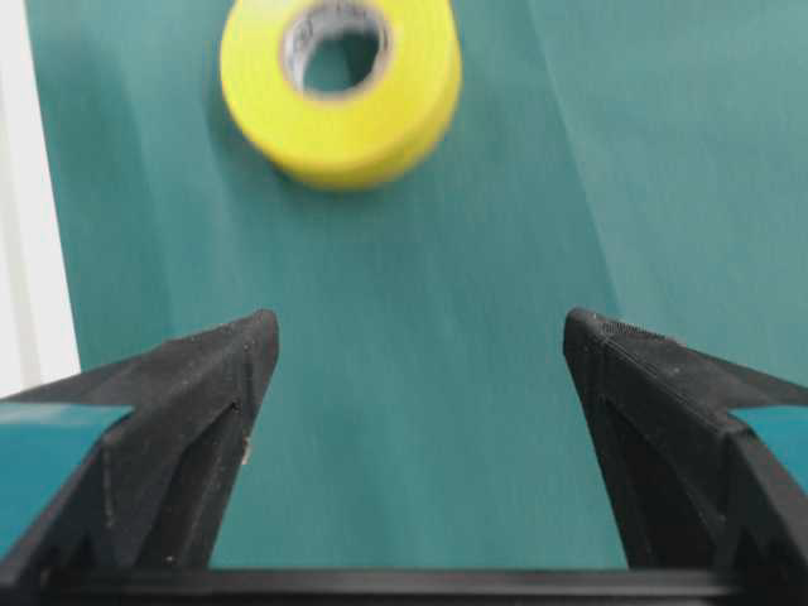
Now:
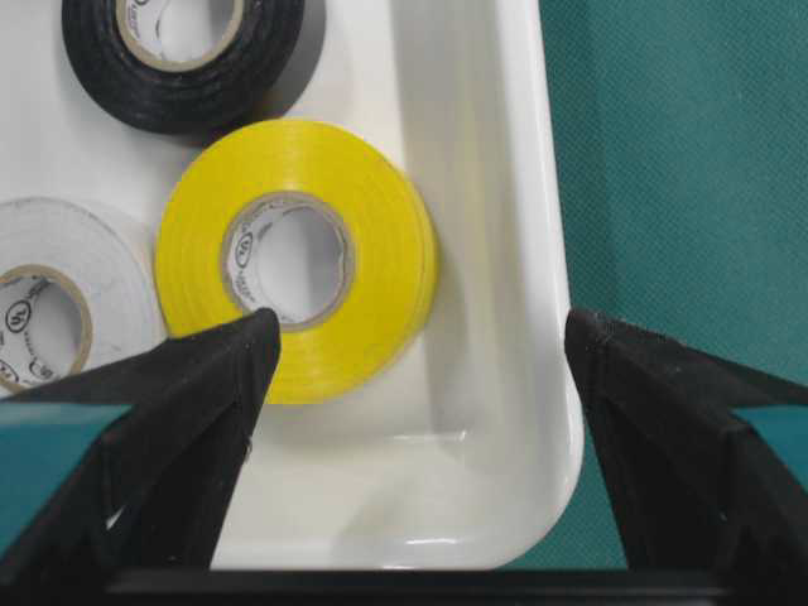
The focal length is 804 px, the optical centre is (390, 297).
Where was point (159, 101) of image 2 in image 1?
out of view
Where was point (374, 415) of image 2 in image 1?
out of view
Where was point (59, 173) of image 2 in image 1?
out of view
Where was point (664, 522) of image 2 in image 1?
on the gripper
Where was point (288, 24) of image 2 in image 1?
out of view
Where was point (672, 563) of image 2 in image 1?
on the gripper
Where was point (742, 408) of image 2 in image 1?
on the gripper
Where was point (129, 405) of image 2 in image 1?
on the gripper
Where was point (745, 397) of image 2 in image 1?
on the gripper
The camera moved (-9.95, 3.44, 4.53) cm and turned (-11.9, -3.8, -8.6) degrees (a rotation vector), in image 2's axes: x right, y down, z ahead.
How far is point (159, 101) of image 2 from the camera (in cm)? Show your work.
In image 1: out of view, so can't triangulate
Depth by eye ≈ 20.6 cm
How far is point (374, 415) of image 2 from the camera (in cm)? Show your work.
In image 1: out of view, so can't triangulate
Depth by eye ≈ 22.1 cm
